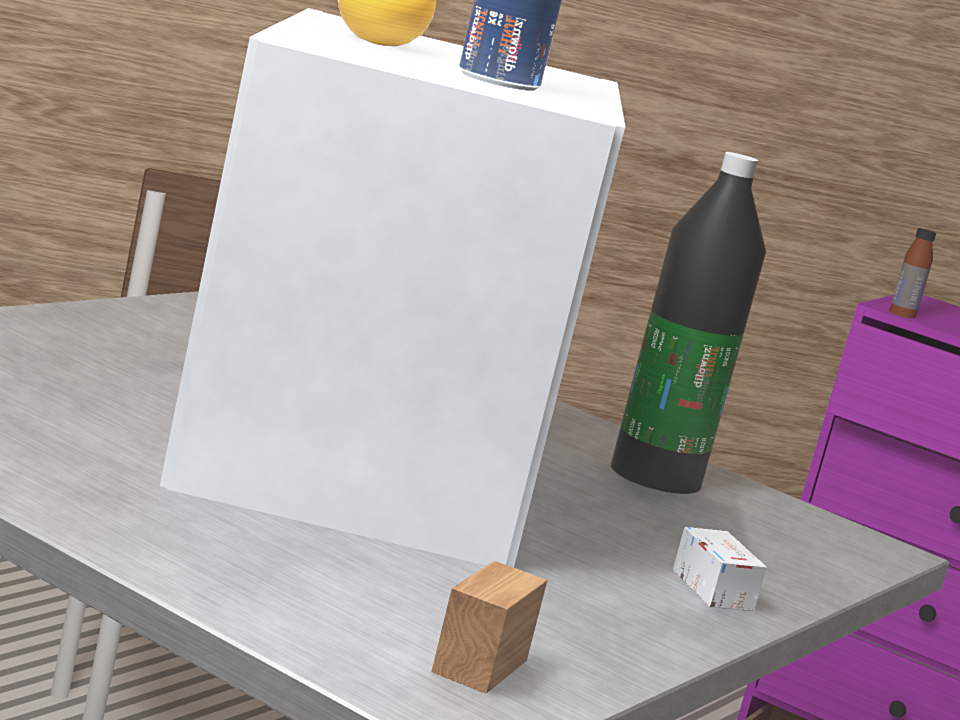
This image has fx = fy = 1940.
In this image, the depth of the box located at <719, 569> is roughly 1.51 meters.
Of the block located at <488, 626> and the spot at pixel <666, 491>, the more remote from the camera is the spot at pixel <666, 491>.
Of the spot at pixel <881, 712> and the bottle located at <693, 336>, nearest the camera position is the bottle located at <693, 336>.
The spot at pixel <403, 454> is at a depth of 1.48 meters.
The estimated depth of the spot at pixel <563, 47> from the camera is 3.98 meters.
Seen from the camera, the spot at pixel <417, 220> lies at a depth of 1.43 meters.
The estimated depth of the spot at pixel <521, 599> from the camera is 1.27 meters.
